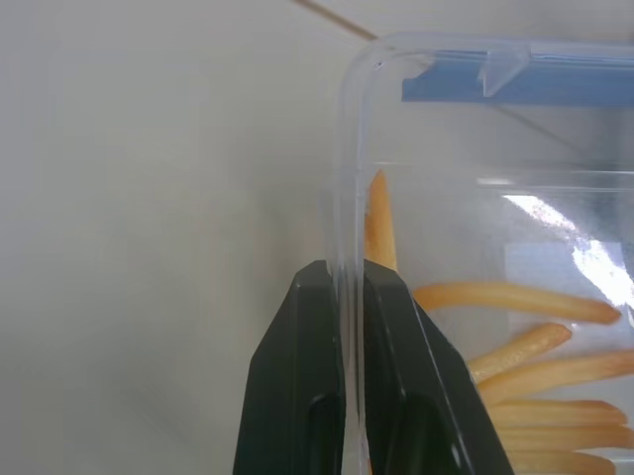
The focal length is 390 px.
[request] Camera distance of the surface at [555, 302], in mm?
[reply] 139 mm
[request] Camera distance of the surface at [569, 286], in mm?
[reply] 141 mm
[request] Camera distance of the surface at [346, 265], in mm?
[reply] 118 mm
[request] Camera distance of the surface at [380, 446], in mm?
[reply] 65 mm
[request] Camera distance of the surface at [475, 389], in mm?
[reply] 62 mm
